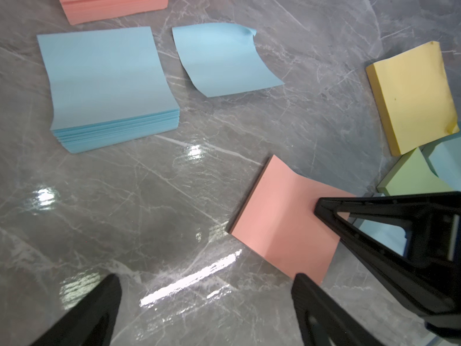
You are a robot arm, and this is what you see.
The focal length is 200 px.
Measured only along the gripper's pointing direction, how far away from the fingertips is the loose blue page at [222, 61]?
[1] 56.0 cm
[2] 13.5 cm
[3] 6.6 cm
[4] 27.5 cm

2

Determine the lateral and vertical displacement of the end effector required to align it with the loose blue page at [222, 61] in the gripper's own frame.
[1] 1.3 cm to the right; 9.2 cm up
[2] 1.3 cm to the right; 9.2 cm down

1

